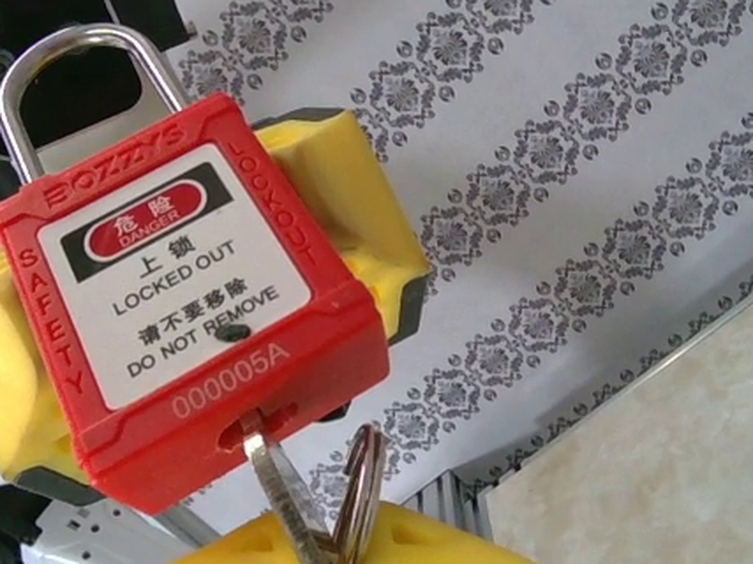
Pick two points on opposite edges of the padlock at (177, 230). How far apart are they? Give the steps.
Physical size: about 3.8 cm
Edges: (29, 317), (281, 171)
Apparent size = sqrt((281 - 29)^2 + (317 - 171)^2) = 291 px
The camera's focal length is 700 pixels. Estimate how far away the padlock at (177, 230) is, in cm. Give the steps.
Depth = focal length * physical size / apparent size = 700 * 3.8 / 291 = 9.1 cm
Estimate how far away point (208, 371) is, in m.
0.080
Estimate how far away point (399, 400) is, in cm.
76.1
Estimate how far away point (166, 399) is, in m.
0.079
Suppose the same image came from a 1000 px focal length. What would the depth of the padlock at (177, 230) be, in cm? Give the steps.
Depth = focal length * physical size / apparent size = 1000 * 3.8 / 291 = 13.1 cm
